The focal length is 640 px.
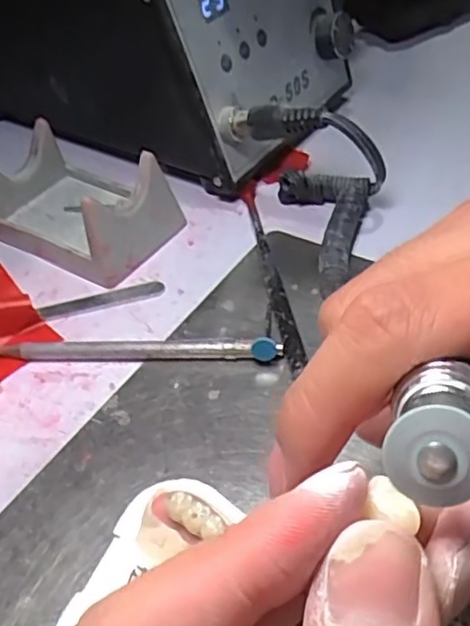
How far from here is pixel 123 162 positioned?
42.9 centimetres

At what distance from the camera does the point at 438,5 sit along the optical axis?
0.545 metres

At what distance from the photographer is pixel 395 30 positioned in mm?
524

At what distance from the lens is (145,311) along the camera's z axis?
322mm

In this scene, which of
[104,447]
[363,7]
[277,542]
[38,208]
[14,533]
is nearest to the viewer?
[277,542]

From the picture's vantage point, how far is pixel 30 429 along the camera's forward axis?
0.274 meters

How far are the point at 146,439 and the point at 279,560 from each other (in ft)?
0.586

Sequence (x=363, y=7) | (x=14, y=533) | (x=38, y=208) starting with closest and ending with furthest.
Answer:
(x=14, y=533), (x=38, y=208), (x=363, y=7)

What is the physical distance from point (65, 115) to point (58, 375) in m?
0.202

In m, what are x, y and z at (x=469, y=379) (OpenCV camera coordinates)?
(0.042, 0.012, 0.112)

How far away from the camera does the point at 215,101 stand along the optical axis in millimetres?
355

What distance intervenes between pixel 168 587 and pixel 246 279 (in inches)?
9.60

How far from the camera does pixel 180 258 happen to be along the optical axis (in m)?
0.350

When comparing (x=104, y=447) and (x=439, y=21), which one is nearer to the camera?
(x=104, y=447)

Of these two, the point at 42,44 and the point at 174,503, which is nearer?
the point at 174,503

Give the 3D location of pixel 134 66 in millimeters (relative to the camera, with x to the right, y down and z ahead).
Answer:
(-53, -129, 363)

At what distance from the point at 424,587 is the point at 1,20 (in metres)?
0.418

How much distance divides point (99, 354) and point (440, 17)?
1.395 feet

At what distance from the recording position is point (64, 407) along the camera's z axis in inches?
11.09

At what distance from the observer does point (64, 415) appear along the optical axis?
0.278 meters

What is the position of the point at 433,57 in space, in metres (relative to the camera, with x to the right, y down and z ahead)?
(0.161, -0.204, 0.541)

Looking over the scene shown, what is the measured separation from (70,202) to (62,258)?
5.0 cm
